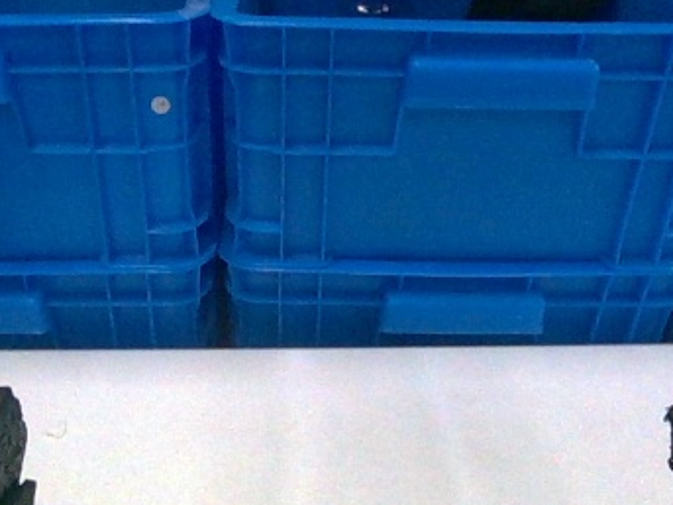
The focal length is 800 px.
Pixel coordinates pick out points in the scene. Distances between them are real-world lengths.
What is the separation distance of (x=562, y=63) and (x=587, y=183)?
85 mm

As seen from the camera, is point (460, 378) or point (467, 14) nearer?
point (460, 378)

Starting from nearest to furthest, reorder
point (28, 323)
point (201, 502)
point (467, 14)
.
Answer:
point (201, 502) < point (28, 323) < point (467, 14)

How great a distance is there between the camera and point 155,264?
1.582 ft

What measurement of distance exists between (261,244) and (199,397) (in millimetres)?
100

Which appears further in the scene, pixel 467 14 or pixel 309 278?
pixel 467 14

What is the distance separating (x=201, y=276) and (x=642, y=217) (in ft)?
0.899

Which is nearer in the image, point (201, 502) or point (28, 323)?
point (201, 502)

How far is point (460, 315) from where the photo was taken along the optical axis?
0.510 m

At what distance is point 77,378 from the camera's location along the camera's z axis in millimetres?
475

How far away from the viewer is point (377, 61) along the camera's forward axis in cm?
42.8

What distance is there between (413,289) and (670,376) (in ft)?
0.543

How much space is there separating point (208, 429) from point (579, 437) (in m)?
0.208

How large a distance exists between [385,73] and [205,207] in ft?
0.457

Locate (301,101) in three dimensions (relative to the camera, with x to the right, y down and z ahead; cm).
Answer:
(-2.0, -8.4, 44.0)

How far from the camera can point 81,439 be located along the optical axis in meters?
0.434

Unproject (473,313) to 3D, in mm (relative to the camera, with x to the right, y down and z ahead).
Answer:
(86, 38, 510)

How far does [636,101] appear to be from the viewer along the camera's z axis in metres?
0.452

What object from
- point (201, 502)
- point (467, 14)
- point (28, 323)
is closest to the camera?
point (201, 502)

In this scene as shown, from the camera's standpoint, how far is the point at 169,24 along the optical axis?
1.335 ft

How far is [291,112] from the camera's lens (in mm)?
445

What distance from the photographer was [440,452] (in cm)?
44.0

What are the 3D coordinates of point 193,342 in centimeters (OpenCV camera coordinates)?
(-9.5, 6.0, 52.2)
